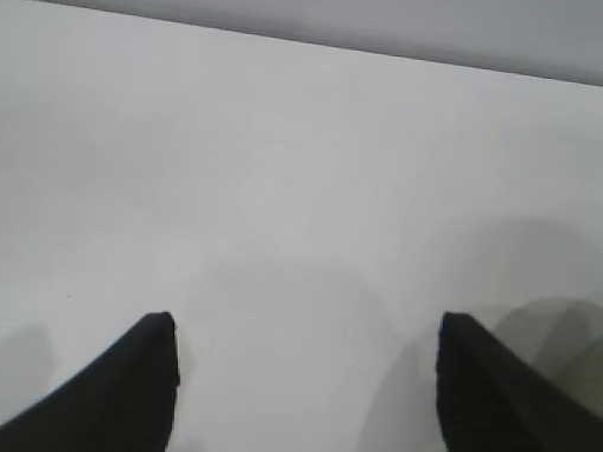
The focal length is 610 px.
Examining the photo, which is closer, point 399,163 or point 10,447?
point 10,447

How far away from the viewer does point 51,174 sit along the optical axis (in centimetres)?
26.6

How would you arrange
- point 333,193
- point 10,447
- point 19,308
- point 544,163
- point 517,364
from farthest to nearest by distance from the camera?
point 544,163
point 333,193
point 19,308
point 517,364
point 10,447

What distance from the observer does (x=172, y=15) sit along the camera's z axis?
33.8cm

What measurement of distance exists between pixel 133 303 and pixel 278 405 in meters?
0.081

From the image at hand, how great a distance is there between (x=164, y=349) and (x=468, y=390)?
0.054 metres

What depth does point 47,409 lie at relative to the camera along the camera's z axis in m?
0.085

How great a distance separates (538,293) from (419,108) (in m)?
0.143

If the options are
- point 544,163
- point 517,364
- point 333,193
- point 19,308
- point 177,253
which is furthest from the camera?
point 544,163

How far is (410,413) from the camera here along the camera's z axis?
317mm

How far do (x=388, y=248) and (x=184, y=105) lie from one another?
0.137 metres

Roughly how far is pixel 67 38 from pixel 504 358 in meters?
0.264

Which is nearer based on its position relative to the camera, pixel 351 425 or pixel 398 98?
pixel 351 425

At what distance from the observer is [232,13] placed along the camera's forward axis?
347 millimetres

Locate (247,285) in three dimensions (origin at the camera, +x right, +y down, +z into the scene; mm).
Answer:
(-26, 29, 295)

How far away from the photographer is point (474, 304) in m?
0.364

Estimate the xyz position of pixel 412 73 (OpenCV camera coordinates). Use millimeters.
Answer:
(75, -103, 407)

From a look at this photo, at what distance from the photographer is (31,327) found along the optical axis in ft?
0.795

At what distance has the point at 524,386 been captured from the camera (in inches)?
3.59

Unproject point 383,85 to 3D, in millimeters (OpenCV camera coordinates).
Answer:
(53, -90, 389)

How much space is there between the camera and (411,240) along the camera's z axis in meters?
0.357

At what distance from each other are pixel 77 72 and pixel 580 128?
382mm

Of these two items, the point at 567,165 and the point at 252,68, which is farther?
the point at 567,165
